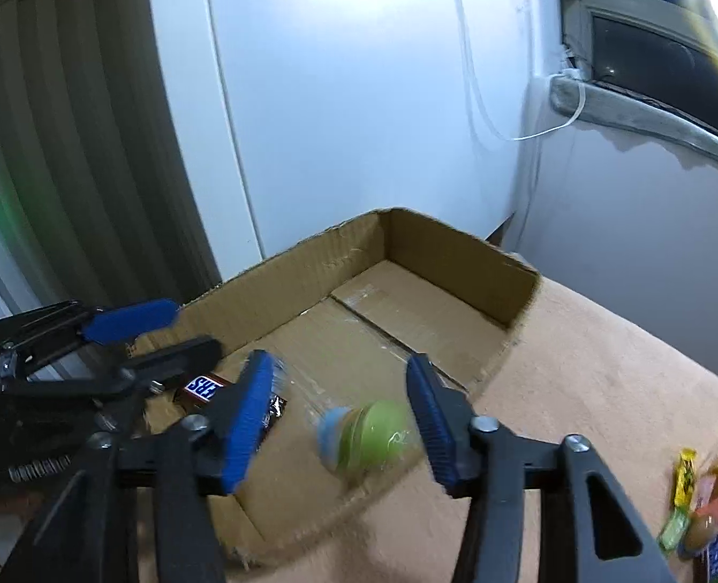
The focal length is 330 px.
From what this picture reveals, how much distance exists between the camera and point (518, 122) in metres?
0.525

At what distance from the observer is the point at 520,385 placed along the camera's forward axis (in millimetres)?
219

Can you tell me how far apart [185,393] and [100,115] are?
257 millimetres

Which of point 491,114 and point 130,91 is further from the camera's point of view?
point 491,114

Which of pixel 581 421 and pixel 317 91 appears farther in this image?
pixel 317 91

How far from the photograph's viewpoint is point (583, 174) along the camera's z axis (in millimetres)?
530

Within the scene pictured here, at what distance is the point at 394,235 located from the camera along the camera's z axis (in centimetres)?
31.8

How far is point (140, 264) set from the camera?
296 millimetres

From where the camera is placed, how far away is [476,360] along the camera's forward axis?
23.6cm

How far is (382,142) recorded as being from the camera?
0.300 metres

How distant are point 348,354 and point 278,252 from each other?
100mm

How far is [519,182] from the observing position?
634 mm

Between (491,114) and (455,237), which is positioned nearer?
(455,237)

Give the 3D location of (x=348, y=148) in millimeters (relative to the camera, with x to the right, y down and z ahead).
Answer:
(-8, -126, 274)

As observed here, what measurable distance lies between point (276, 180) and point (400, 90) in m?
0.165

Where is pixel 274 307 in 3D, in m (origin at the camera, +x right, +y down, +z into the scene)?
(-0.069, 0.013, 0.266)

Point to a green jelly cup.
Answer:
(367, 444)

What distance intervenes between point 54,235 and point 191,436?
304 mm
